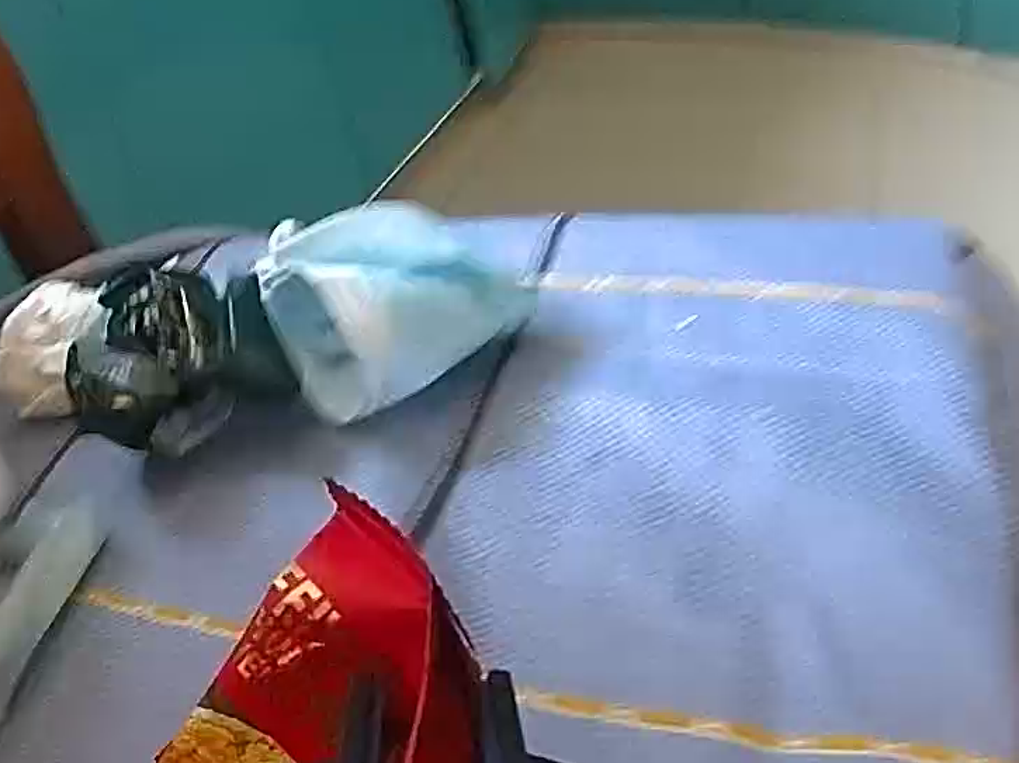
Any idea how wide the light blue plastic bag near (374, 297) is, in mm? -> 64 mm.
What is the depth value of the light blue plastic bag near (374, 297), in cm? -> 25.2 cm.
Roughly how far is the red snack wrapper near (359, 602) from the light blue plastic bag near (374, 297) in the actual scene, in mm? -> 146 mm.
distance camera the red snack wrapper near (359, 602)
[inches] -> 4.9 in.
